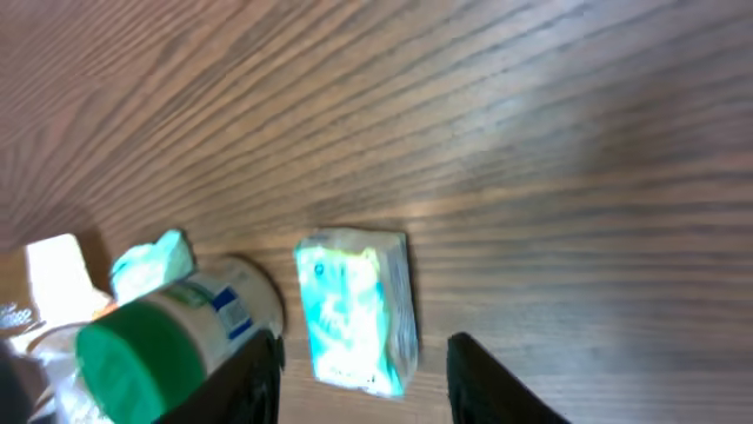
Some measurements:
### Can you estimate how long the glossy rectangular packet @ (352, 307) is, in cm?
7.8

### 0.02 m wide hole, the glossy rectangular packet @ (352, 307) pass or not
no

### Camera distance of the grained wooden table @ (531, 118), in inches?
5.6

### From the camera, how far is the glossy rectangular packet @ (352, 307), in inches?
6.6

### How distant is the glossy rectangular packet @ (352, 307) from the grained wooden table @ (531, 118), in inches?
4.2

